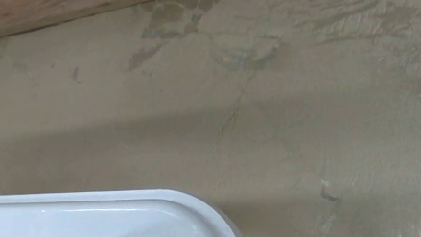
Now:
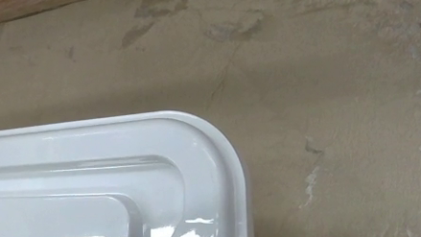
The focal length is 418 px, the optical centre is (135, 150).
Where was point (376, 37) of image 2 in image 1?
[404, 75]
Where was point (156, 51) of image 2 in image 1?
[164, 76]
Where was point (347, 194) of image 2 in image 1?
out of view
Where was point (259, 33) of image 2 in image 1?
[274, 62]
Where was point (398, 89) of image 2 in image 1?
out of view
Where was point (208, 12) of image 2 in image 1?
[220, 37]
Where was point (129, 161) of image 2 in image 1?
out of view
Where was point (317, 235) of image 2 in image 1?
out of view
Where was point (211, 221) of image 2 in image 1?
out of view
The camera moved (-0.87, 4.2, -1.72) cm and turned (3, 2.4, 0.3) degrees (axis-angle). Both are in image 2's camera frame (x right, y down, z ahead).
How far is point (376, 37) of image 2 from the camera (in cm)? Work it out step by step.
Match in image 1: (404, 75)
Lens distortion: small
Without the rotation = (404, 75) rotated by (-3, -2.4, -0.3) degrees = (378, 98)
Parallax in y = 98 - 37 = 61 px
Pixels from centre = 98 - 150 = -52 px
Depth = (focal length · move down - pixels from centre · move ahead) / parallax = (418 · 4.2 - (-52) · (-1.72)) / 61 = (1755.6 - 89.44) / 61 = 1666.16 / 61 = 27.3 cm
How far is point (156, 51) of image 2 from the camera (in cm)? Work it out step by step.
Match in image 1: (164, 76)
Lens distortion: small
Without the rotation = (164, 76) rotated by (-3, -2.4, -0.3) degrees = (146, 98)
Parallax in y = 98 - 51 = 47 px
Pixels from centre = 98 - 150 = -52 px
Depth = (focal length · move down - pixels from centre · move ahead) / parallax = (418 · 4.2 - (-52) · (-1.72)) / 47 = (1755.6 - 89.44) / 47 = 1666.16 / 47 = 35.5 cm
